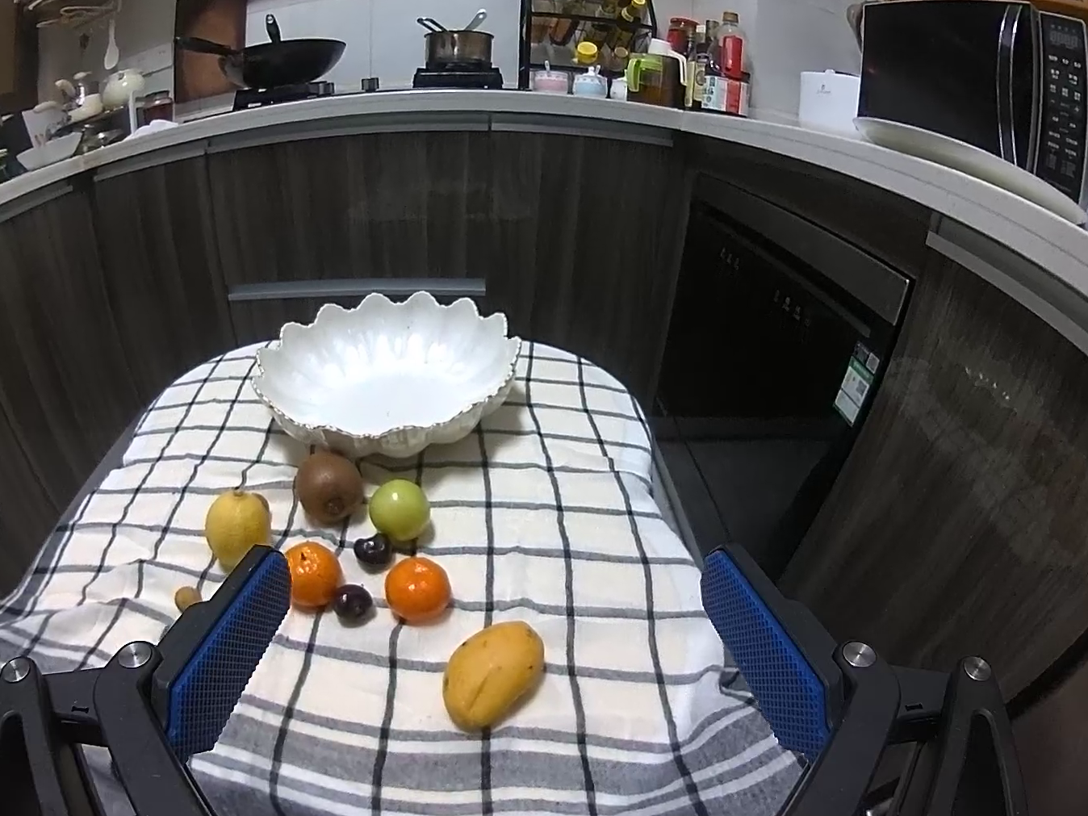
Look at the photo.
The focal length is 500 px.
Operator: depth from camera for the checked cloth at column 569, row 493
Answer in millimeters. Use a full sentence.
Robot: Looking through the camera, the checked cloth at column 569, row 493 is about 436 mm away.
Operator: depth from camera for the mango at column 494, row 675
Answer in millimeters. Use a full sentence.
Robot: Looking through the camera, the mango at column 494, row 675 is about 260 mm away.
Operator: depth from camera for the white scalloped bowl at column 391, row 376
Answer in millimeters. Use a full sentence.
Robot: Looking through the camera, the white scalloped bowl at column 391, row 376 is about 587 mm away.
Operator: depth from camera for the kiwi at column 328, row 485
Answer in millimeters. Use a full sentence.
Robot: Looking through the camera, the kiwi at column 328, row 485 is about 379 mm away.
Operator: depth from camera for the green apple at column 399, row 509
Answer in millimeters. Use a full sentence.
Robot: Looking through the camera, the green apple at column 399, row 509 is about 367 mm away.
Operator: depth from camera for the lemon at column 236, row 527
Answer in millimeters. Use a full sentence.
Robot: Looking through the camera, the lemon at column 236, row 527 is about 322 mm away.
